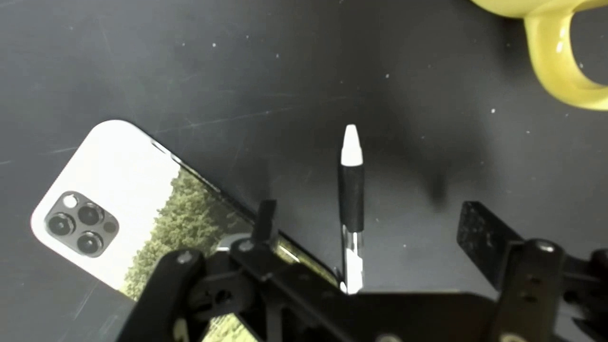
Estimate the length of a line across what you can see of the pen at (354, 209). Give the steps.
True size ≈ 1.2 cm
Edges: (339, 209), (363, 209)
Size in the image = 363 − 339 = 24 px
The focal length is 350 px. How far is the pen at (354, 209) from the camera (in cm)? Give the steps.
Distance from the camera = focal length × true size ÷ size in the image = 350 × 1.2 ÷ 24 = 17.5 cm
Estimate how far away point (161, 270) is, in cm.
10.2
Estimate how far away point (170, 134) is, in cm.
16.9
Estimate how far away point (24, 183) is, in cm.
17.2
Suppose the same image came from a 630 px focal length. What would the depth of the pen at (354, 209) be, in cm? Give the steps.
Distance from the camera = focal length × true size ÷ size in the image = 630 × 1.2 ÷ 24 = 31.5 cm
